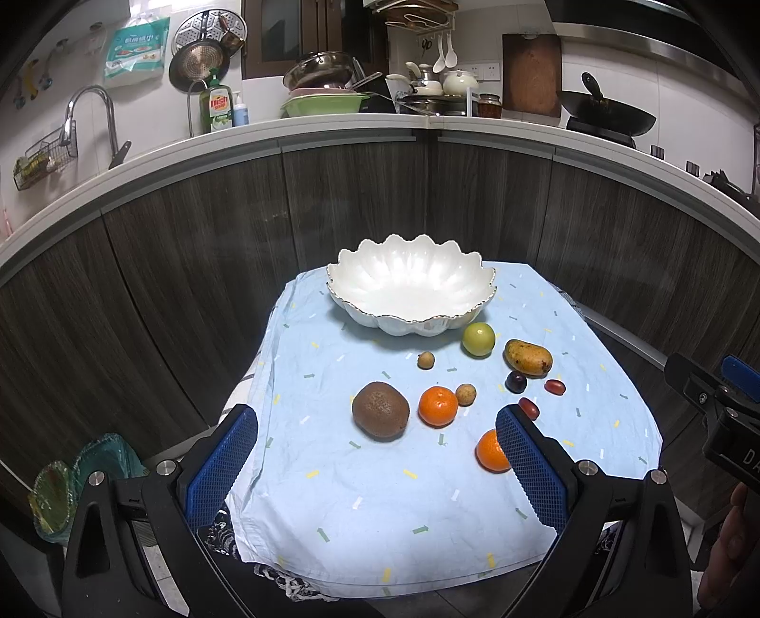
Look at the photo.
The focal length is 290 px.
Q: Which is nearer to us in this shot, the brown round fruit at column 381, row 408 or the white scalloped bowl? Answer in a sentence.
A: I'd say the brown round fruit.
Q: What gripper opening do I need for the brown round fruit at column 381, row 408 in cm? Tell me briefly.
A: Best guess: 6.1 cm.
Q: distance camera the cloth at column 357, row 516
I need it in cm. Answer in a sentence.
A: It's 23.0 cm away.
